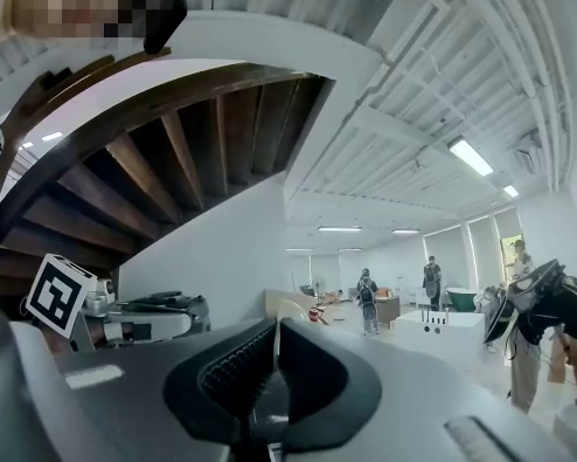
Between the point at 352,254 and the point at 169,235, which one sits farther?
the point at 352,254

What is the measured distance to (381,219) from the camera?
4313 millimetres

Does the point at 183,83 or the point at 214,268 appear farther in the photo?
the point at 214,268

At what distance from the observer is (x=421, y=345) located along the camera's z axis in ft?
7.545

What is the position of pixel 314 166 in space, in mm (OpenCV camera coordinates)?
(280, -679, 1801)

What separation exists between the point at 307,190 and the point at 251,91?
207.3 centimetres

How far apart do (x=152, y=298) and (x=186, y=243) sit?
28.94 inches

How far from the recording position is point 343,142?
1.754 meters

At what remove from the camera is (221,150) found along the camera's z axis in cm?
108.1

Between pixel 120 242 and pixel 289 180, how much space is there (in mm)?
1842

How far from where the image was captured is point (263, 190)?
2001mm

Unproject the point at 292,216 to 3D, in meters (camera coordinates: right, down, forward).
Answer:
(0.092, -0.317, 3.962)

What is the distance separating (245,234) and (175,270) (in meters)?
0.795

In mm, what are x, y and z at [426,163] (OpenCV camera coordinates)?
(1502, -731, 1578)

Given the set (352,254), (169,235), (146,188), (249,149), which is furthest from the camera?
(352,254)

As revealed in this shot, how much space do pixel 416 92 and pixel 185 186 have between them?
203.4 centimetres

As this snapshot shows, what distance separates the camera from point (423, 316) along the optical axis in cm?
247.9

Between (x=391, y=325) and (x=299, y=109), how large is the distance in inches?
192.42

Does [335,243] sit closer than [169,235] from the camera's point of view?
No

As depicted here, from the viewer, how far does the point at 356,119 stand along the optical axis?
1221 millimetres

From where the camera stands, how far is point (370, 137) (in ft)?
5.506

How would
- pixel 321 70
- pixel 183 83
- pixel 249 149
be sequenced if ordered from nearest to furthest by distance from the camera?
pixel 183 83, pixel 321 70, pixel 249 149

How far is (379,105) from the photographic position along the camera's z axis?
1273 millimetres
